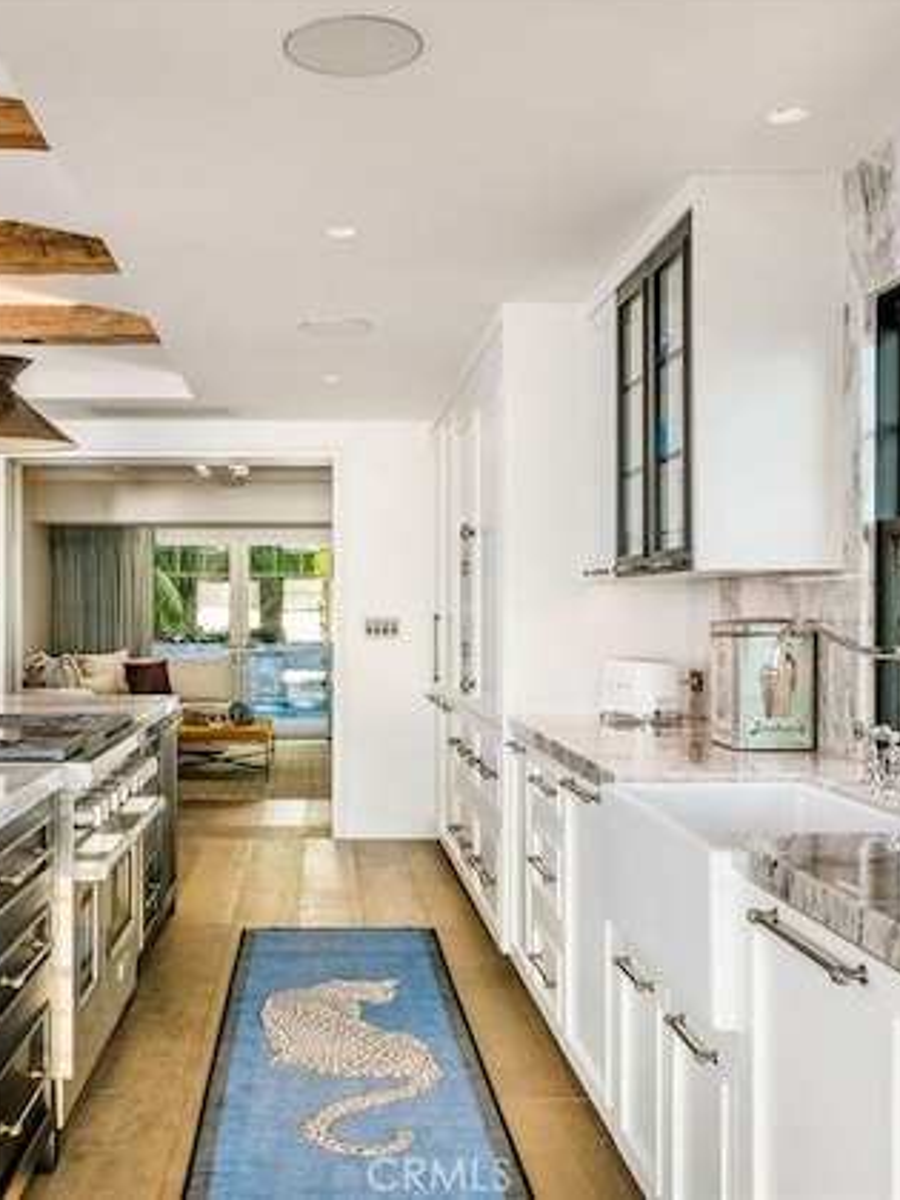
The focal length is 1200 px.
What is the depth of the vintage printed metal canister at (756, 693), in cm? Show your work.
Endpoints: (763, 619), (763, 751)
Real size ≈ 33.2 cm
Size in the image = 751 - 619 = 132 px
Distance from the camera = focal length · real size / size in the image = 1200 · 33.2 / 132 = 301.8 cm
